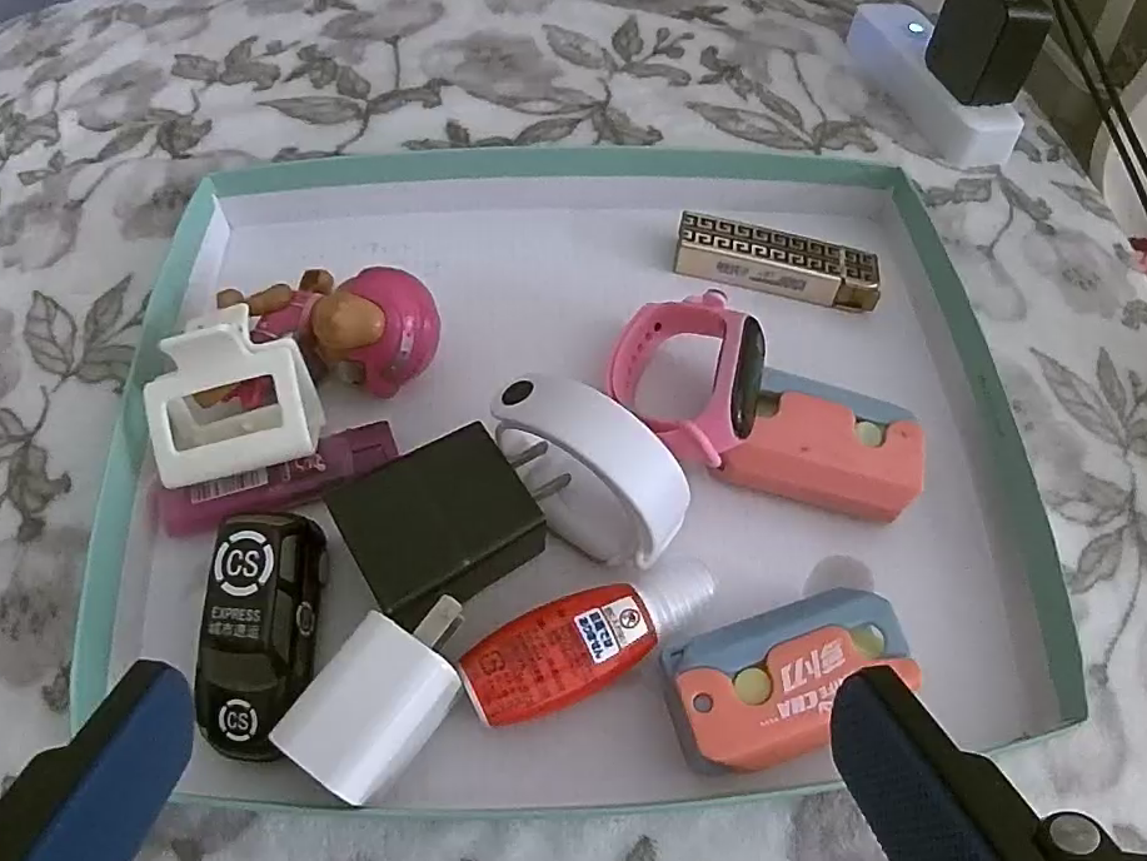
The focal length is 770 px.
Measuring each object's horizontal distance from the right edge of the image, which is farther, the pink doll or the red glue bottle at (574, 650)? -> The pink doll.
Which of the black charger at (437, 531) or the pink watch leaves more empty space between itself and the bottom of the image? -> The pink watch.
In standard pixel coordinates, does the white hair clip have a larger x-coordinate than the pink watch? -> No.
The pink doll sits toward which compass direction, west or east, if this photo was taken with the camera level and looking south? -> East.
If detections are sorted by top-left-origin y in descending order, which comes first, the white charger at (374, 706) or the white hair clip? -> The white charger.
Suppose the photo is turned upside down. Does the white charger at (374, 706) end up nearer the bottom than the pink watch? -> No.
